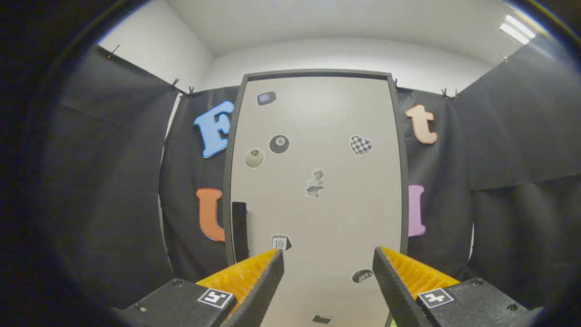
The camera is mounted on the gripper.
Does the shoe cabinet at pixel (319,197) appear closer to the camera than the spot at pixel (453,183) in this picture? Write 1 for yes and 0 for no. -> 1
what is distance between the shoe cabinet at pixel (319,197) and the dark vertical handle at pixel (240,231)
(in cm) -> approximately 18.2 centimetres
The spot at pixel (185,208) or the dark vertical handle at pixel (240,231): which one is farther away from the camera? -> the spot at pixel (185,208)
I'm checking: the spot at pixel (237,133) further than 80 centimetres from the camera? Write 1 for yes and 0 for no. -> 0
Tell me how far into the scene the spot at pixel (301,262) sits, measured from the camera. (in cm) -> approximately 35.0 centimetres
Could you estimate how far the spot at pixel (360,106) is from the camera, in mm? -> approximately 413 millimetres
